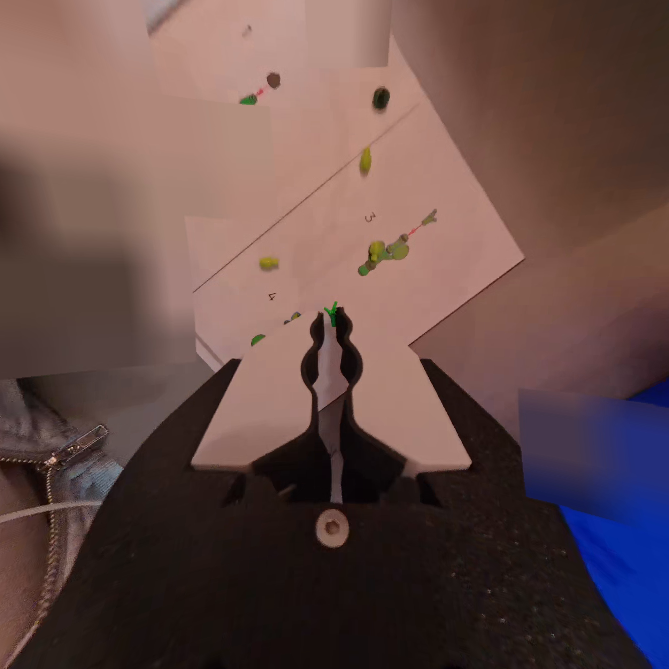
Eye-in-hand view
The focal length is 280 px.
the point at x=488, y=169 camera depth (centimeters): 15
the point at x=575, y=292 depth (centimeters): 16
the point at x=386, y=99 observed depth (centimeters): 13
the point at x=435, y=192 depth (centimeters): 15
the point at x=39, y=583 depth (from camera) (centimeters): 13
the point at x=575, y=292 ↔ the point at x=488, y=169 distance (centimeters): 8
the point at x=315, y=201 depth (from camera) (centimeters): 15
